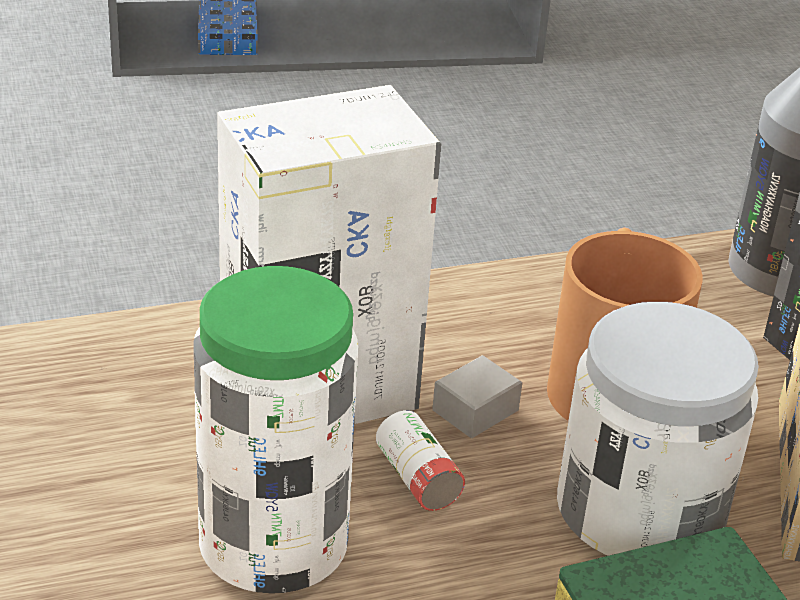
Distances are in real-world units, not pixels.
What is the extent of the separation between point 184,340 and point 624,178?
1.446m

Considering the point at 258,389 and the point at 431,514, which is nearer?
the point at 258,389

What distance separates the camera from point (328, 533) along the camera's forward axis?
2.282 feet

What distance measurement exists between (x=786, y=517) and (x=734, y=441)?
0.081 m

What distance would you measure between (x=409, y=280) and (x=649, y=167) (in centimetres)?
153.9

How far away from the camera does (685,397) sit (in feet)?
2.224

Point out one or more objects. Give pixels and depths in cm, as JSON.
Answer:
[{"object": "jar", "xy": [274, 427], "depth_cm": 64.2}]

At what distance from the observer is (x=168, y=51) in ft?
7.975

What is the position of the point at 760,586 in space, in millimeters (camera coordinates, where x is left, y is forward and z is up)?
(-165, 693, -131)

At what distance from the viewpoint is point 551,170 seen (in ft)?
7.303

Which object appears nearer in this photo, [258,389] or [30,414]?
[258,389]

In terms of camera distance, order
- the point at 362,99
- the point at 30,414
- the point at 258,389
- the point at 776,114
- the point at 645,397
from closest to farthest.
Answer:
the point at 258,389 → the point at 645,397 → the point at 362,99 → the point at 30,414 → the point at 776,114

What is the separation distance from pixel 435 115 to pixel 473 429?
5.175ft

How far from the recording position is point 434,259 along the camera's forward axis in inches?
79.63

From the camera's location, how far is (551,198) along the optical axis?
2163 millimetres

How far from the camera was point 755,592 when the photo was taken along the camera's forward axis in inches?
27.17

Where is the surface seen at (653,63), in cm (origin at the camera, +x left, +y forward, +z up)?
(-42.3, 252.4, 39.5)

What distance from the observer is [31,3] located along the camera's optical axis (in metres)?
2.571
